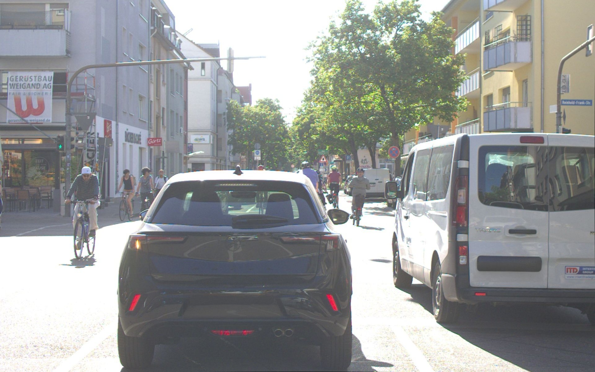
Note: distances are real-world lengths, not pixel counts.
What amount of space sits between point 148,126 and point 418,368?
49737 millimetres

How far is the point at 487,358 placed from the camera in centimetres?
941

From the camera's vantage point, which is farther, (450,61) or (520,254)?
(450,61)

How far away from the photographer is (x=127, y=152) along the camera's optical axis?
4976 cm

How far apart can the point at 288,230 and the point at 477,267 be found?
295 centimetres

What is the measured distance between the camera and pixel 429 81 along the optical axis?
2139 inches

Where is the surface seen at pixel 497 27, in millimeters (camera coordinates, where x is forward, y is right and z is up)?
(55554, 10584, 8035)

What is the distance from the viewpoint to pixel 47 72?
139 ft

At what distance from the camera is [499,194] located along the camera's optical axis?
32.7ft

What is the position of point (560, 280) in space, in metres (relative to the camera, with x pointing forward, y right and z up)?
(9.98, 2.49, -0.92)

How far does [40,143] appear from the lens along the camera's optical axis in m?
42.5

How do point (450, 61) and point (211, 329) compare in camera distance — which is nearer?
point (211, 329)

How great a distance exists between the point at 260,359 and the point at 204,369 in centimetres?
41

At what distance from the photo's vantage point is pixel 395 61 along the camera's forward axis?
51.4 metres

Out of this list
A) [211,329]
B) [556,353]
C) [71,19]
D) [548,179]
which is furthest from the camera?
[71,19]

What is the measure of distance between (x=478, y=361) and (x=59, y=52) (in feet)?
122

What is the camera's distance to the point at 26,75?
4234 cm

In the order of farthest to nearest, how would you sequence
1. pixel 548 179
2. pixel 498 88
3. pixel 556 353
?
pixel 498 88 > pixel 548 179 > pixel 556 353

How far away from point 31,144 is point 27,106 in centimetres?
155

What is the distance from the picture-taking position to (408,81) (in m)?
52.6

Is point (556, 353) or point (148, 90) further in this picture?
point (148, 90)

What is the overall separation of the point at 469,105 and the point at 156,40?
18.1 m

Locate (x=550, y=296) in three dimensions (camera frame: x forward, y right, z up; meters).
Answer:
(9.88, 2.37, -1.06)
